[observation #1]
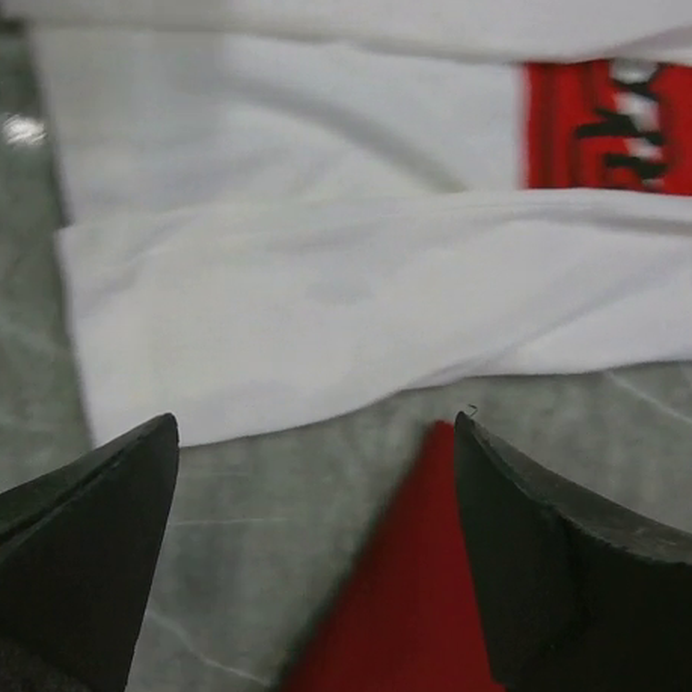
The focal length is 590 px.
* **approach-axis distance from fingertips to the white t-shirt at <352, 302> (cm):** 12
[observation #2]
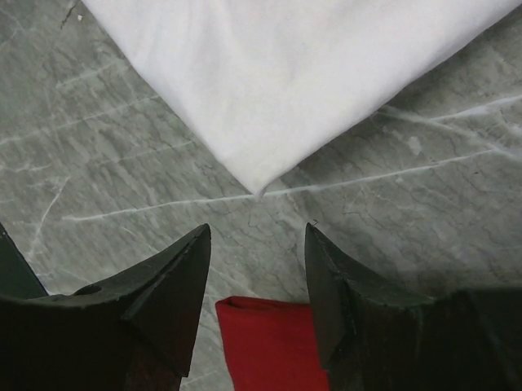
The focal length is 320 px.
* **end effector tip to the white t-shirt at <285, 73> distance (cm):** 7
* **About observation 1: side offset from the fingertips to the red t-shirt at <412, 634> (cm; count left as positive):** -4
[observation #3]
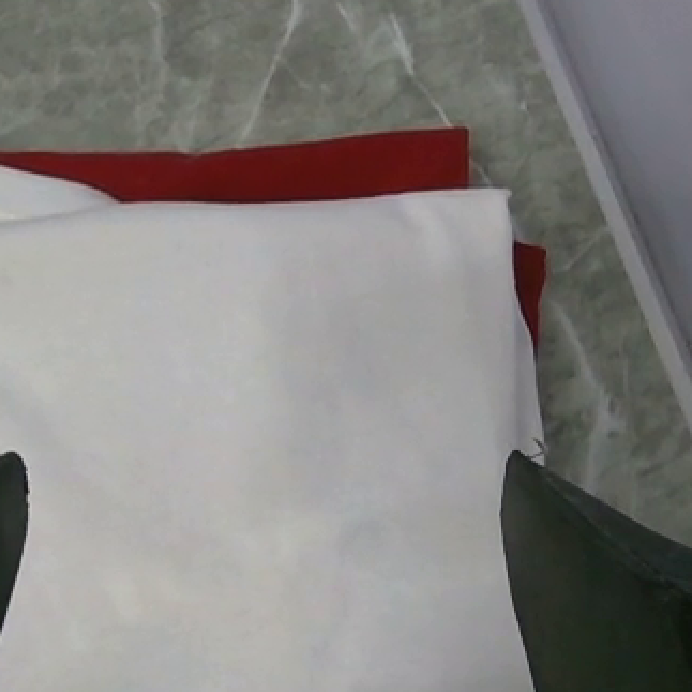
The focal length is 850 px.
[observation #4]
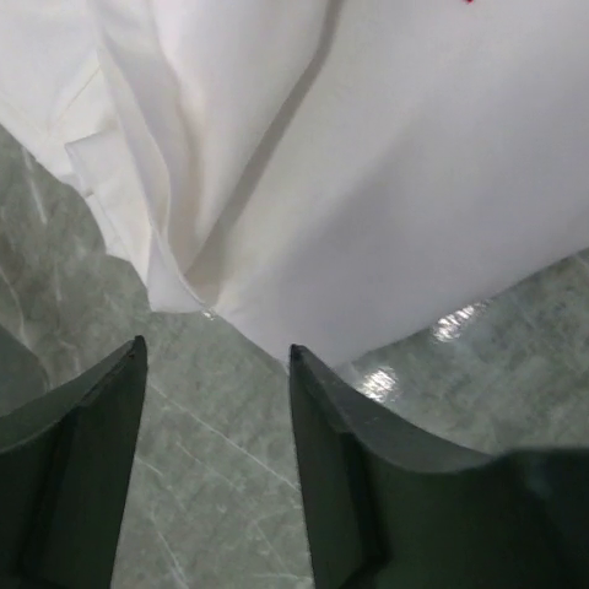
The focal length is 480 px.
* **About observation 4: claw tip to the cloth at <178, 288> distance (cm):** 7
